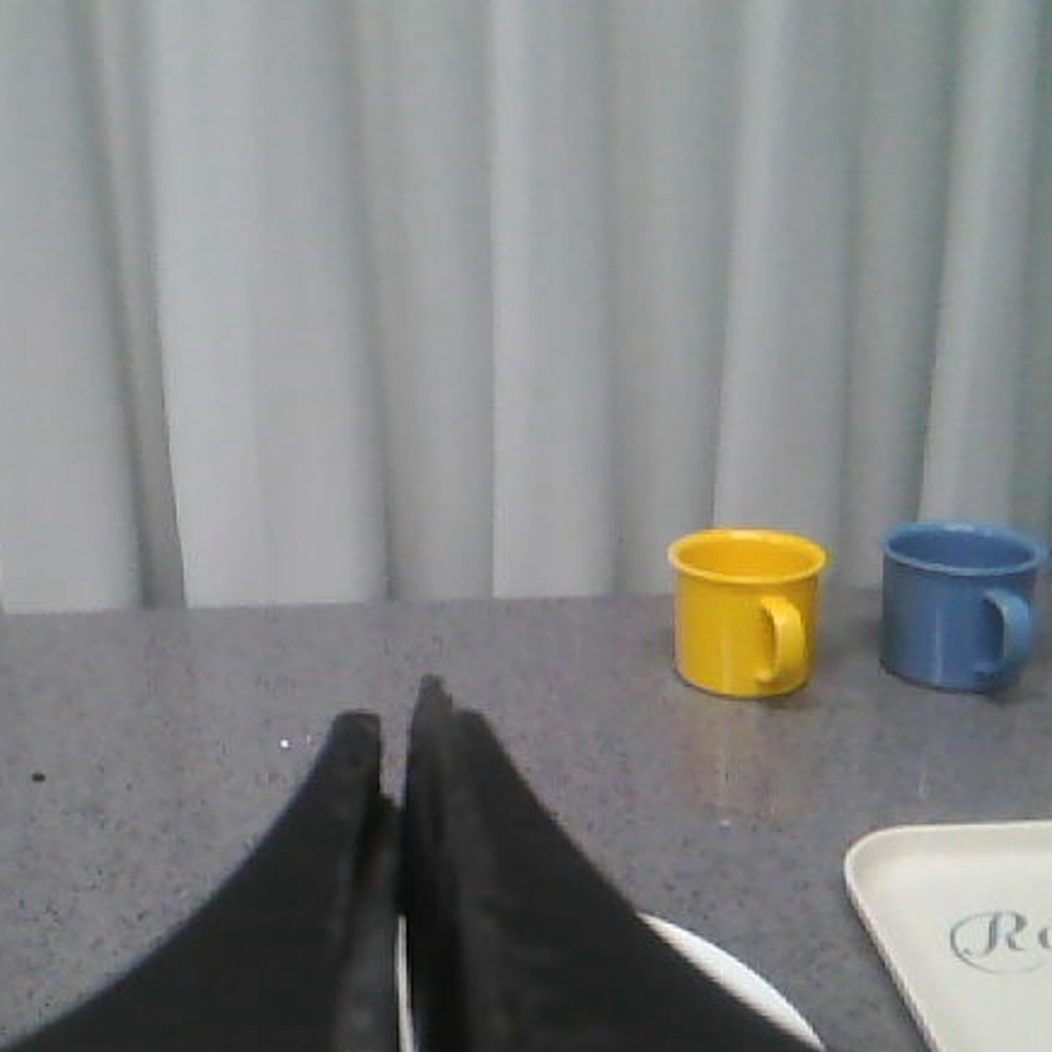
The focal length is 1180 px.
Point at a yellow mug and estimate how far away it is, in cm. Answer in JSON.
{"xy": [743, 622], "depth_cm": 58.9}
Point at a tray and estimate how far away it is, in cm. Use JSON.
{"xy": [1029, 937], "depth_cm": 41.3}
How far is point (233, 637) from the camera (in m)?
0.71
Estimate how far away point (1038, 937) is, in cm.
41.3
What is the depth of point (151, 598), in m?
0.78
